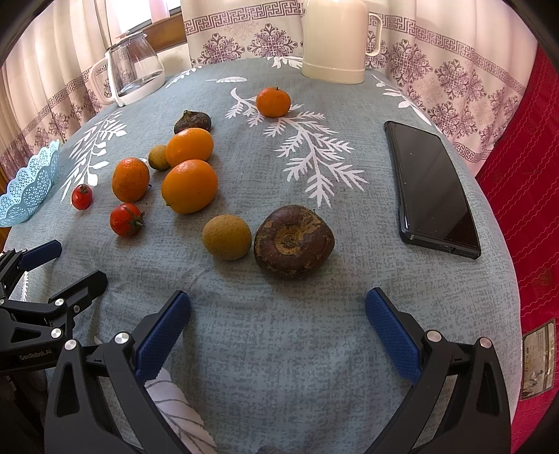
**Question:** Where along the depth axis is the spot at (318, 394), counting from the camera? I need it in cm. Tell me briefly.
**Answer:** Somewhere near 7.7 cm.

**Question:** How far off is the spot at (316, 50) from whoever took this picture? I need it in cm. Tell me briefly.
**Answer:** Estimated at 27.7 cm.

**Question:** Can you measure the spot at (318, 394) to the spot at (329, 158)? I need it in cm. Tell me briefly.
**Answer:** The distance is about 17.2 cm.

